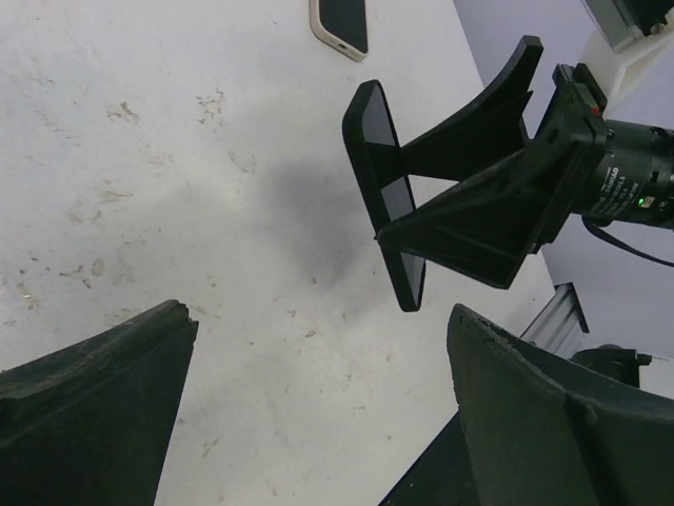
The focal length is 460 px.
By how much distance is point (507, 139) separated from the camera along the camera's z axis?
1.011ft

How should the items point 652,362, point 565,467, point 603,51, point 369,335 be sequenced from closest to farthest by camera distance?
point 565,467, point 603,51, point 369,335, point 652,362

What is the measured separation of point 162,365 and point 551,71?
2.446 ft

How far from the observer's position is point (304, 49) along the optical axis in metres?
0.438

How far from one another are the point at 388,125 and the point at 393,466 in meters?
0.290

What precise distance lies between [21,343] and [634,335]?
0.822 meters

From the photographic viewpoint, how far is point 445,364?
1.600 ft

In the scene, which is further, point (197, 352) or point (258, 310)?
point (258, 310)

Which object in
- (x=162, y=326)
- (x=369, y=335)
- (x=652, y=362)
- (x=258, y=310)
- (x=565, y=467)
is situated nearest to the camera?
(x=565, y=467)

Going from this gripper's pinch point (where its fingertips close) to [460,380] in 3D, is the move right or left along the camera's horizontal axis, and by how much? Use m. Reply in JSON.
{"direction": "right", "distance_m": 0.041}

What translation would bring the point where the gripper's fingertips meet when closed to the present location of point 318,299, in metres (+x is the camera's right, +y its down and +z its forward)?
(-0.008, 0.021, 0.233)

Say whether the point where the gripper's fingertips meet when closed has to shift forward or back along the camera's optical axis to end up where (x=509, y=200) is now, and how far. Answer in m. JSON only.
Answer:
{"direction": "forward", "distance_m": 0.084}

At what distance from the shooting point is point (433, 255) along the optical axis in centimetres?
27.3

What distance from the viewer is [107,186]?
28.1cm

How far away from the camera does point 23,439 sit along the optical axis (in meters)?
0.069

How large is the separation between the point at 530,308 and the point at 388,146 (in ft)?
1.538

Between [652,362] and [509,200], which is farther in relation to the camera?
[652,362]

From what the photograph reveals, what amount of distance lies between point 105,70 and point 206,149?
8.1 cm

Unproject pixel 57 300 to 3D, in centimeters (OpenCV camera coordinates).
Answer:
(-15.4, 2.6, 24.7)

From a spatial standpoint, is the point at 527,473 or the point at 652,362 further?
the point at 652,362

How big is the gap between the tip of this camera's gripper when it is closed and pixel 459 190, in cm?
13.4

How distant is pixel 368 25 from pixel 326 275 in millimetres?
311

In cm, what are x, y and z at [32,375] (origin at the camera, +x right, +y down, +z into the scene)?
(-5.7, 2.3, 8.3)

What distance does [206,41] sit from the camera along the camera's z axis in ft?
1.174

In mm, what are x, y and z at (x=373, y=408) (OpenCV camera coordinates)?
(32, 136, 398)

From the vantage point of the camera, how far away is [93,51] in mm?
292

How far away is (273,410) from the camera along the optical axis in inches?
12.93
